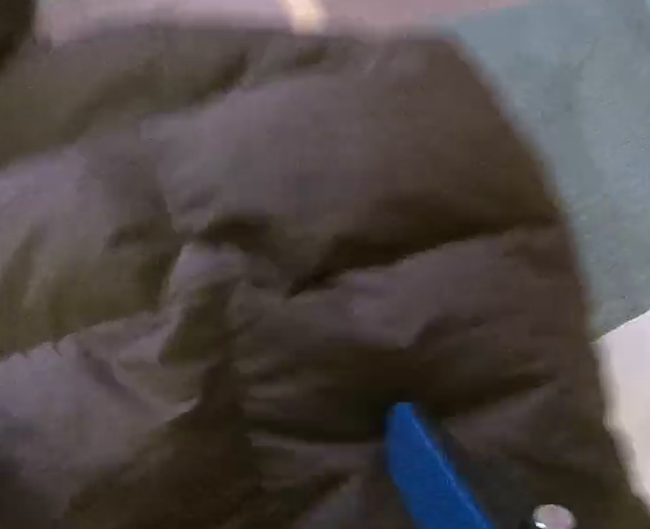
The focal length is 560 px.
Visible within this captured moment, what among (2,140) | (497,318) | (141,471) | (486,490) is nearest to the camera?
(486,490)

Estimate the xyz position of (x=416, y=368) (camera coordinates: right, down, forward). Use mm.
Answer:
(22, 24, 133)

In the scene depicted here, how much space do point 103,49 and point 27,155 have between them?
0.051m

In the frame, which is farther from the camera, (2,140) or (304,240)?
(2,140)

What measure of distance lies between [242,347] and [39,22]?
7.69 inches

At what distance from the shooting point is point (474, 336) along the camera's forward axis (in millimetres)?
136

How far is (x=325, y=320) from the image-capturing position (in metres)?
0.135

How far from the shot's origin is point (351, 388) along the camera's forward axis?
0.429 ft

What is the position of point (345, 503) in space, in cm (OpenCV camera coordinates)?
(0.7, 5.4, 12.1)

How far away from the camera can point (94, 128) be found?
183 millimetres

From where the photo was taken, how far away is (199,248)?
14.0 centimetres

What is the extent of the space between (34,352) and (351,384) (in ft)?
0.260

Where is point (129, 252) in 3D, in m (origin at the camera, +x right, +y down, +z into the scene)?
(-0.049, -0.003, 0.136)

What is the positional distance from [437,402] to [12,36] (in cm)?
21.8

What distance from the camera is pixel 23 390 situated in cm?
12.0

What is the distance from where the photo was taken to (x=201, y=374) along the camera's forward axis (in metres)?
0.125

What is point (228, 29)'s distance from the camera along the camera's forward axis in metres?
0.193

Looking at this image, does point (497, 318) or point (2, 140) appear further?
point (2, 140)

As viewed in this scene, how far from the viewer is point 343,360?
0.431 feet

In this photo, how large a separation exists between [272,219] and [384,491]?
0.073m

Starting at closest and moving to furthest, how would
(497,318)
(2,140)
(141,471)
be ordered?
(141,471), (497,318), (2,140)

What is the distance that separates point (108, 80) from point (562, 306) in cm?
17.1

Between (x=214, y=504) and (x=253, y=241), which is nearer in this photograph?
(x=214, y=504)
